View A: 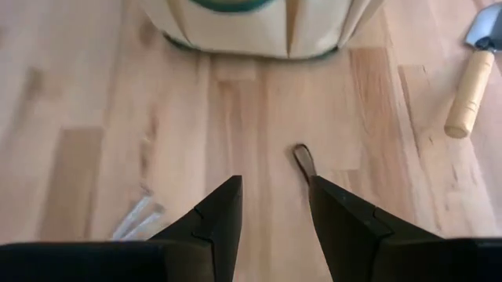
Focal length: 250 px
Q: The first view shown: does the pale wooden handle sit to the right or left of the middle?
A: right
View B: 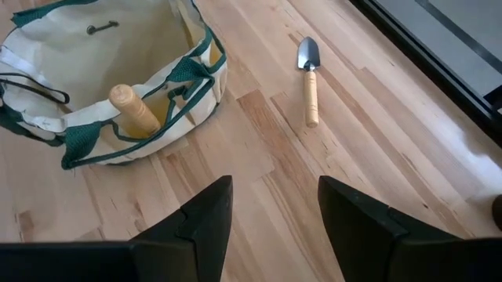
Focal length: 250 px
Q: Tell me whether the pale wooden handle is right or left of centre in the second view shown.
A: left
